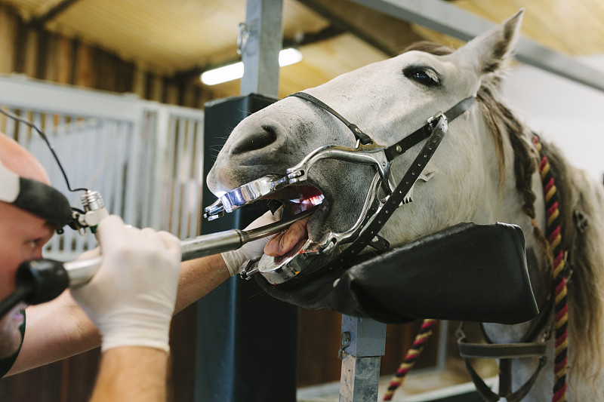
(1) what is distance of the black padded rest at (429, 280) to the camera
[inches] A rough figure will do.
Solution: 31 in.
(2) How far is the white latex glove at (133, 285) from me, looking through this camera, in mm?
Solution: 704 mm.
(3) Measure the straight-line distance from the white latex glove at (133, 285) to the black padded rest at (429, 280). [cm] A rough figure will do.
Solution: 38 cm.
